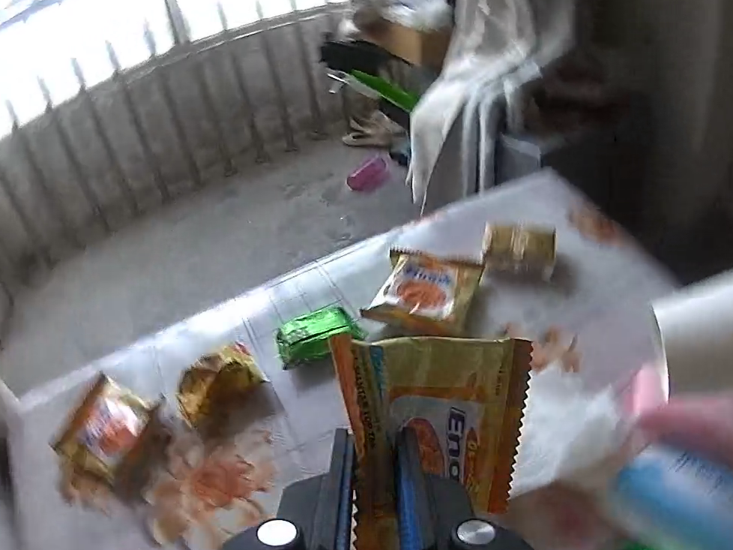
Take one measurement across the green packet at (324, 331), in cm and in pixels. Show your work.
Physical size: about 7.4 cm
Edge pixels: (278, 350), (354, 319)
Apparent size = sqrt((354 - 278)^2 + (350 - 319)^2) = 82 px
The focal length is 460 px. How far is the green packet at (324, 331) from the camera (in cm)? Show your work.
Depth = focal length * physical size / apparent size = 460 * 7.4 / 82 = 41.5 cm
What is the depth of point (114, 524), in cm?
32.3
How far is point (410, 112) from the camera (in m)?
1.232
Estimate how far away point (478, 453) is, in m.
0.147
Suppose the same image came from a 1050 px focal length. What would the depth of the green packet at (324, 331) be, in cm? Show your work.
Depth = focal length * physical size / apparent size = 1050 * 7.4 / 82 = 94.8 cm
